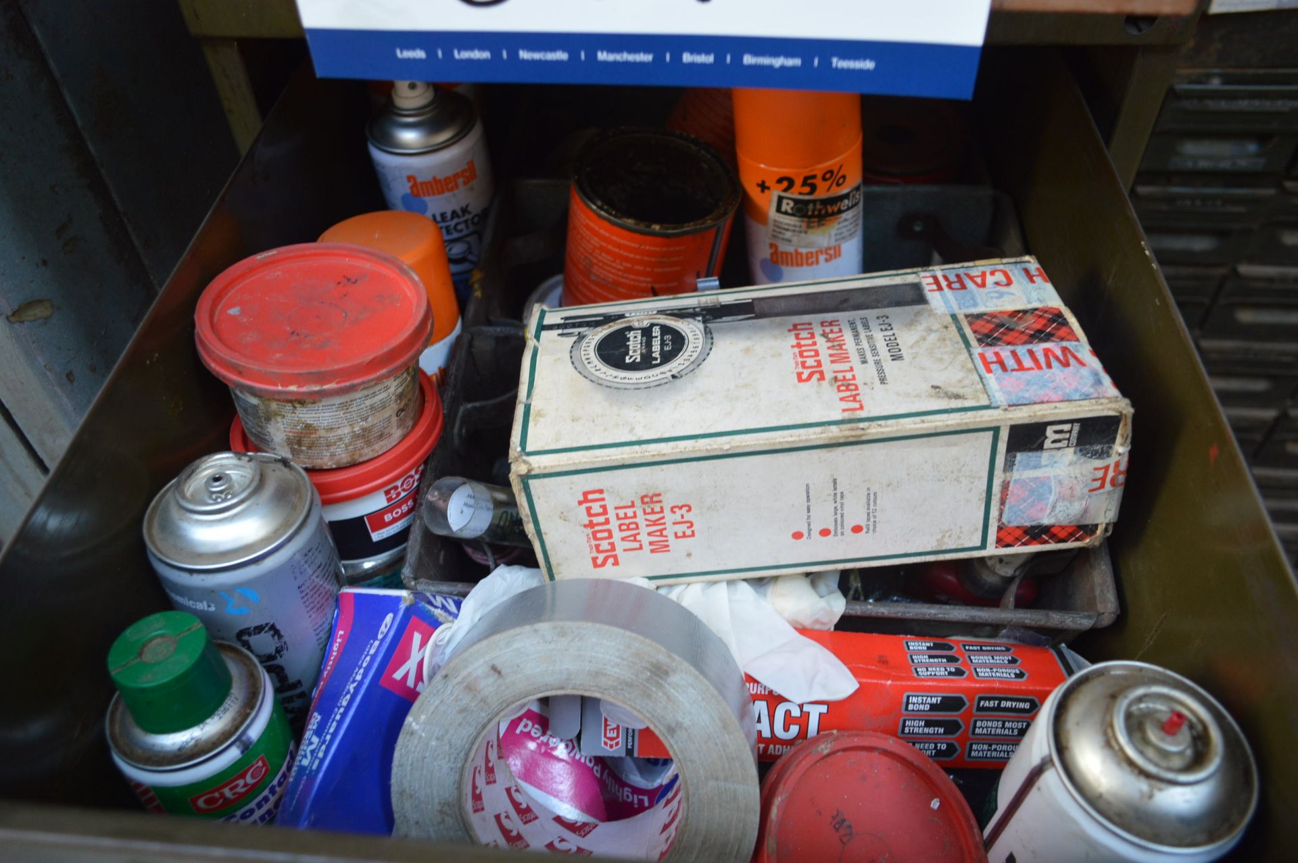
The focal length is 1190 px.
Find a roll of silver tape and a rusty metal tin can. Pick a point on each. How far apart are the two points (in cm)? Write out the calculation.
Roll of silver tape: pixel (595, 665), depth ≈ 42.2 cm
Rusty metal tin can: pixel (1125, 774), depth ≈ 37.5 cm
Difference in the image plane ≈ 17.1 cm
Depth difference = 42.2 - 37.5 = 4.7 cm
Straight-line distance = sqrt(difference in the image plane^2 + depth difference^2) = sqrt(17.1^2 + 4.7^2) = 17.7 cm
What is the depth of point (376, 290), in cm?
52.1
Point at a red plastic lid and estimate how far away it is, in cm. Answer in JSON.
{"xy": [311, 321], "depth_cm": 50.4}
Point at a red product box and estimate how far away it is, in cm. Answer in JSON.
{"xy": [912, 697], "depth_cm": 47.5}
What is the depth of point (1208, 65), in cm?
60.4
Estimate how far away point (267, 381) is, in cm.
47.1
